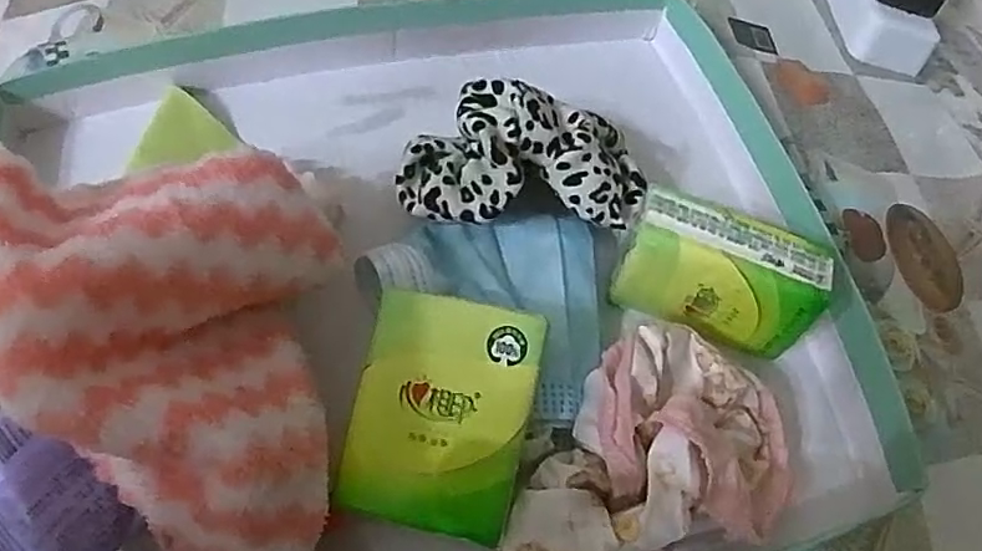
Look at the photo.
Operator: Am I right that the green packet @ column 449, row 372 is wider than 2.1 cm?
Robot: yes
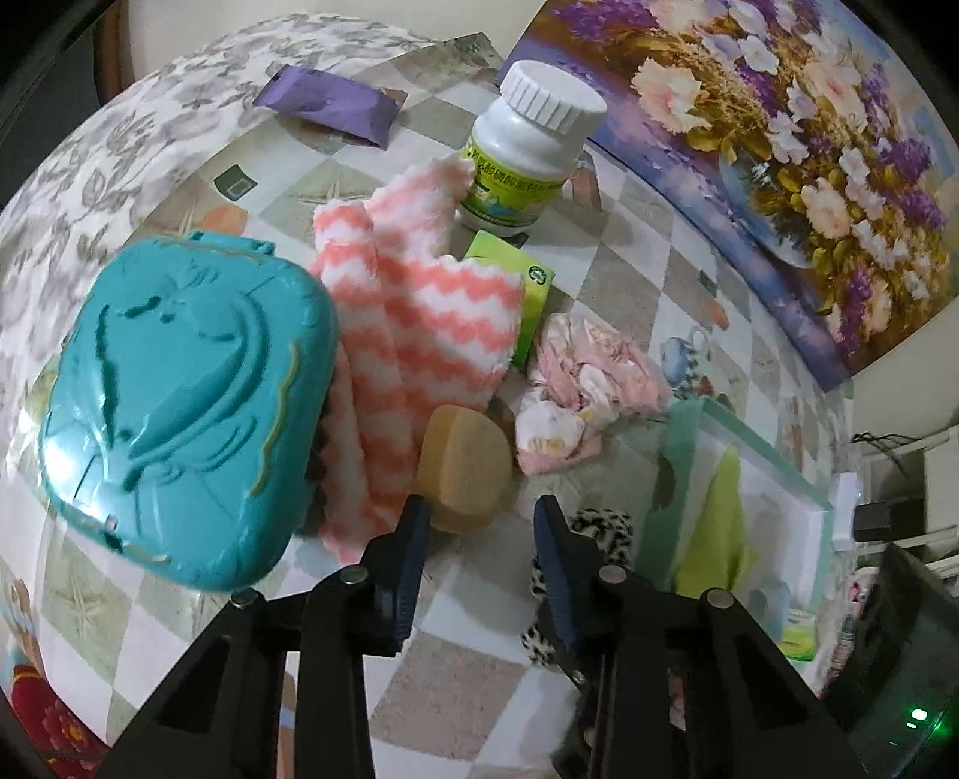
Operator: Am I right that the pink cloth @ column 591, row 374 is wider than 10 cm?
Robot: no
